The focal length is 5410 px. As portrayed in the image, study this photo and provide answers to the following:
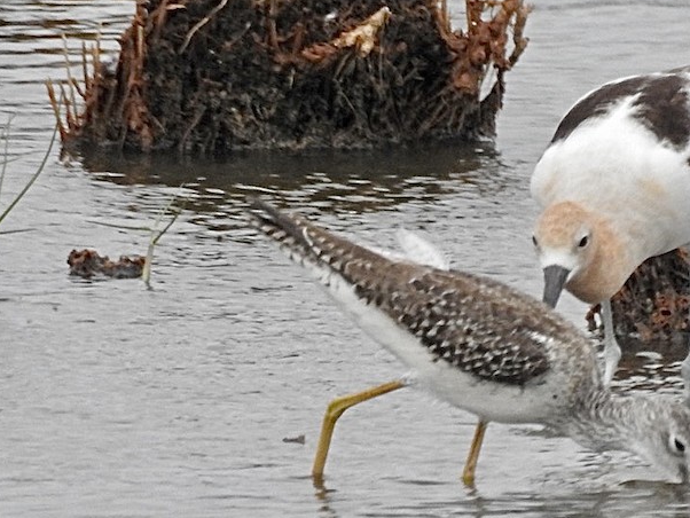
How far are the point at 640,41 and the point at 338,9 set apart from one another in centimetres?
321

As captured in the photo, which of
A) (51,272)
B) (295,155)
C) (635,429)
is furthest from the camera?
(295,155)

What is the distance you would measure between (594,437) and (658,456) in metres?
0.50

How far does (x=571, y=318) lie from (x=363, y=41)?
4.61 metres

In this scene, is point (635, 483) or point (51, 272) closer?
point (635, 483)

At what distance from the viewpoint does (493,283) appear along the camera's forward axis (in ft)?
55.4

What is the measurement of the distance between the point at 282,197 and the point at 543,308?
17.3 feet

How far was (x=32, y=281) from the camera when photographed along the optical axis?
63.8 ft

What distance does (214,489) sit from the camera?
15.4 meters

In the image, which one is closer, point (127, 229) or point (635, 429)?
point (635, 429)

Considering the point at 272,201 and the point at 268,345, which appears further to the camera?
the point at 272,201

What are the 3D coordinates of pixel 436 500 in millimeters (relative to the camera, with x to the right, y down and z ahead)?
(261, 691, 15502)

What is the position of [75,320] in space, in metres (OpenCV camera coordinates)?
(-0.93, 0.21, 18.60)

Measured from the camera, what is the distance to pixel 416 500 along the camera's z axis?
15.5 meters

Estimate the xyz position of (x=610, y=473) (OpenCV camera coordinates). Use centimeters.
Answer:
(81, 66, 1660)

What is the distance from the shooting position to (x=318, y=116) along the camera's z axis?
921 inches

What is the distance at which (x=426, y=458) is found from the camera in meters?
16.4

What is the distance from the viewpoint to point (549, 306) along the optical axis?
56.3 feet

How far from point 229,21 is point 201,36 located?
0.19m

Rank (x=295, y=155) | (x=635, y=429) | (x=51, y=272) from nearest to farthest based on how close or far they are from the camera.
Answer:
(x=635, y=429) → (x=51, y=272) → (x=295, y=155)

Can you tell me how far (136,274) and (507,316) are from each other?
11.7 ft

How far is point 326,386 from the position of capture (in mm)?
17570

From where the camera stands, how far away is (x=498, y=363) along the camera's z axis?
51.9 ft
